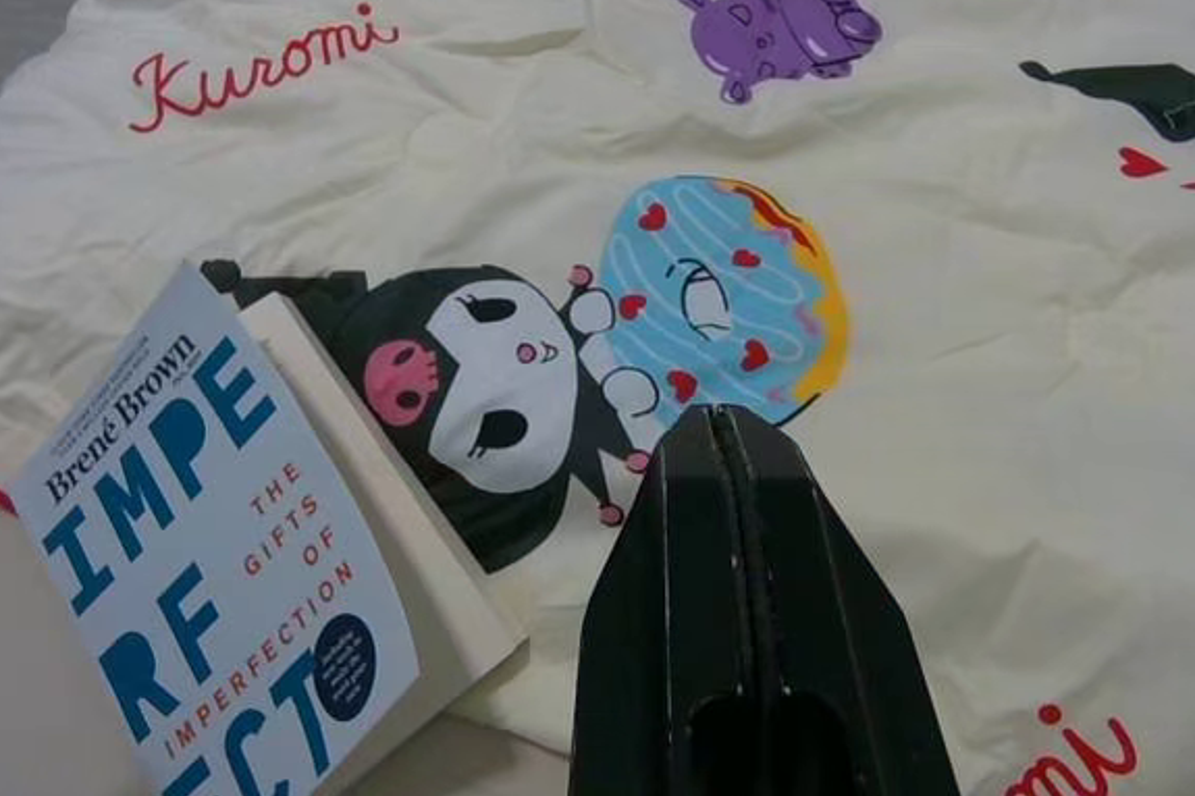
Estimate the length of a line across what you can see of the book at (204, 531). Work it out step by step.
Actual size ≈ 19.2 cm
Opposite edges: (99, 384), (371, 764)
Apparent size = √((371 − 99)² + (764 − 384)²) = 467 px
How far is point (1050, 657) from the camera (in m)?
0.30
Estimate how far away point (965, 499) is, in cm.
32.8
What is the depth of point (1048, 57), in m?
0.47
